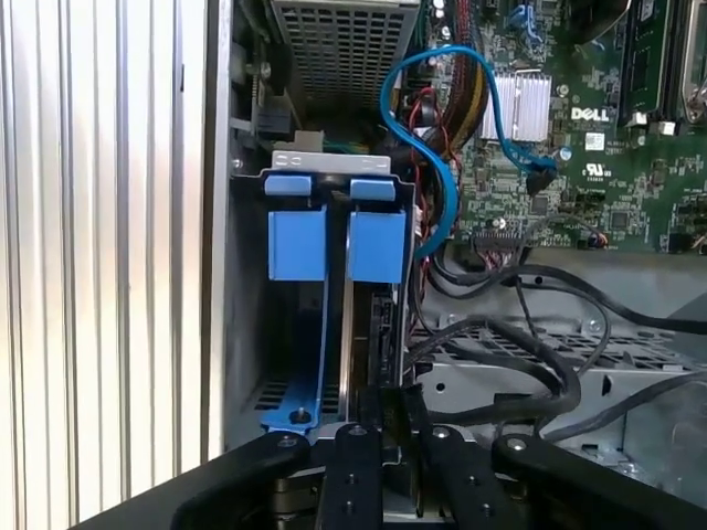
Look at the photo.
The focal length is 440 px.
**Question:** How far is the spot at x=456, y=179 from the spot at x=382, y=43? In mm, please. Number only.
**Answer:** 138

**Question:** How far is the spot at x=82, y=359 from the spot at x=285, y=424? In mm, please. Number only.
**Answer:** 203

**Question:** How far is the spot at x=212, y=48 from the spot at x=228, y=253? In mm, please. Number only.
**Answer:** 70

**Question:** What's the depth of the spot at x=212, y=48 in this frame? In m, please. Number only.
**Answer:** 0.146

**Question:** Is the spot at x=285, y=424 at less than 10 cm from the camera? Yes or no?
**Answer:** no

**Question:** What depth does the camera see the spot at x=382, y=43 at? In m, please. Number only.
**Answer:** 0.179

